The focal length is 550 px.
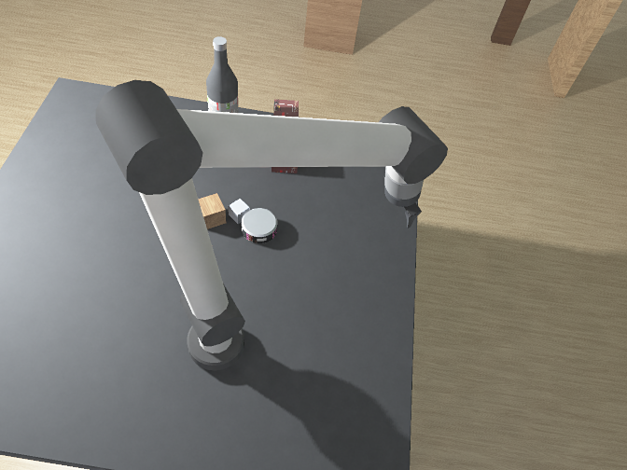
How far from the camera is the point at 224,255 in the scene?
4.162 feet

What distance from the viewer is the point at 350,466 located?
1.028 meters

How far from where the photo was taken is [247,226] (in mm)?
1280

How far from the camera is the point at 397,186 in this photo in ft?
3.180

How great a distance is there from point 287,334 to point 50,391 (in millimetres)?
474

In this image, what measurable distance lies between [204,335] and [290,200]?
511 millimetres

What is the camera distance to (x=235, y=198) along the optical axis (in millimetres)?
1369

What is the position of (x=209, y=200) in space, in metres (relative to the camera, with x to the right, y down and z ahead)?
(-0.245, -0.080, 1.290)

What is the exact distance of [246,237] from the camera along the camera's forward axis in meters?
1.290

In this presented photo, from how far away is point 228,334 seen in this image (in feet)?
3.332

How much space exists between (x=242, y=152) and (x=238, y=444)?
618 mm

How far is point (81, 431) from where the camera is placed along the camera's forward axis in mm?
1020

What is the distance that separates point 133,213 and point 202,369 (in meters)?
0.436

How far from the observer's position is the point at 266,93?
2874mm

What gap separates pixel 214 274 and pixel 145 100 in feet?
1.132

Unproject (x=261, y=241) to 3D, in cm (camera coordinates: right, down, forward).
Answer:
(-12.2, 1.6, 128.8)

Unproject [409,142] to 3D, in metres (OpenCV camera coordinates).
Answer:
(0.150, -0.146, 0.858)

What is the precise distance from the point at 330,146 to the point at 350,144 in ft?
0.123
